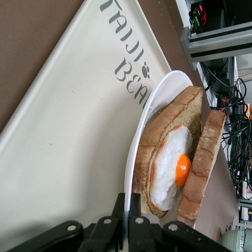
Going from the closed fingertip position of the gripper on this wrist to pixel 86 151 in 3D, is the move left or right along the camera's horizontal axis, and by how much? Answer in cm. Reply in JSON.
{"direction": "left", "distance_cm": 3.3}

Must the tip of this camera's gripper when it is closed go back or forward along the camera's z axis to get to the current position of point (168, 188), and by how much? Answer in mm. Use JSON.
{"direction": "forward", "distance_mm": 25}

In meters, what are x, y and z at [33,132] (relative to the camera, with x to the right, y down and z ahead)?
(-0.057, 0.004, 0.130)

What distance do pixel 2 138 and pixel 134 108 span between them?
0.456 ft

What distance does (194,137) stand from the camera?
0.766 feet

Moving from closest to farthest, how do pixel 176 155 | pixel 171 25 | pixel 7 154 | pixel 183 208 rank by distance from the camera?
pixel 7 154 < pixel 183 208 < pixel 176 155 < pixel 171 25

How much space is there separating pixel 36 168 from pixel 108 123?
0.250 feet

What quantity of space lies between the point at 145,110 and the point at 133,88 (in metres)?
0.078

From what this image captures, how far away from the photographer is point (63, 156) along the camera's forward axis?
147mm

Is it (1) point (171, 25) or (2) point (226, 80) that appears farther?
(2) point (226, 80)

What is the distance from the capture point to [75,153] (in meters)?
0.156

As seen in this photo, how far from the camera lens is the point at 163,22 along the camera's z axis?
11.98 inches

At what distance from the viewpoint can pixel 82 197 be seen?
0.527 feet

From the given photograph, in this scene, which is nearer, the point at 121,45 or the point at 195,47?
the point at 121,45

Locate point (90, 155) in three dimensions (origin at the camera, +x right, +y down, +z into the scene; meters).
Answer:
(-0.029, 0.024, 0.169)

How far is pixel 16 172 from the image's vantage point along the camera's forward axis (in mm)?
120

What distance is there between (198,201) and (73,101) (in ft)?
0.441

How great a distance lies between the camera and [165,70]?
0.938 feet

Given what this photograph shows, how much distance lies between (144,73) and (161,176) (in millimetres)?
129

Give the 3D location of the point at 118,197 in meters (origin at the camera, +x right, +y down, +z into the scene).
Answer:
(-0.006, 0.054, 0.152)

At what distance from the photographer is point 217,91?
58.9 centimetres

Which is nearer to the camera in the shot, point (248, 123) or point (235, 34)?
point (235, 34)

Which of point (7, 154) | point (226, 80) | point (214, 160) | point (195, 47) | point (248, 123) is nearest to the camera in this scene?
point (7, 154)

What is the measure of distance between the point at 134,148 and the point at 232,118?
2.449ft

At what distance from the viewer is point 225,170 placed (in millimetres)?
785

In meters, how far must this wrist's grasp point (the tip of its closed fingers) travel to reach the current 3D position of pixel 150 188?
0.024

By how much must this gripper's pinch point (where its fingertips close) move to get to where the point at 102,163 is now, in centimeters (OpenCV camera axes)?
(-2.3, -3.2, 1.7)
